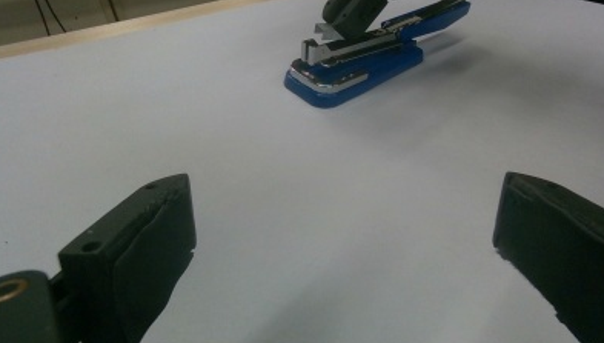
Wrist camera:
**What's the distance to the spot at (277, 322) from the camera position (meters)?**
about 0.143 meters

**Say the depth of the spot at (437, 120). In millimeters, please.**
about 247 millimeters

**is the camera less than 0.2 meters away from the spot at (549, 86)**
nope

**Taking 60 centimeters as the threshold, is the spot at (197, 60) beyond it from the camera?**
nope

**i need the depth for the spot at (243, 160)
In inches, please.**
about 8.4 inches

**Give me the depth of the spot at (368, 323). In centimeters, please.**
about 14.3 centimeters

